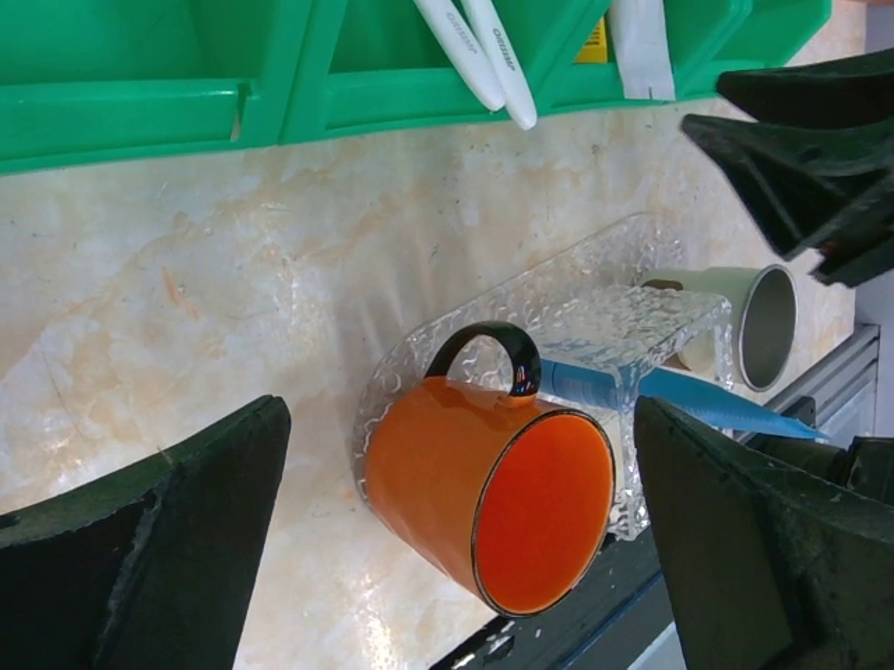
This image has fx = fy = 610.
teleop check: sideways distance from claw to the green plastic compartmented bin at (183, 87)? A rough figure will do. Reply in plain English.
Best guess: 3 inches to the left.

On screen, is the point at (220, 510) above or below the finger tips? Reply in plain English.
In the frame, the point at (220, 510) is below the finger tips.

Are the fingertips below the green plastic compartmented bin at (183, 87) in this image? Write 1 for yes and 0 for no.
1.

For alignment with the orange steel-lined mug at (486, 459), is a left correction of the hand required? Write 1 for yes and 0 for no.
0

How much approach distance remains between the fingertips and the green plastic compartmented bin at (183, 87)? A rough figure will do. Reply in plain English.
About 4 inches, forward only.

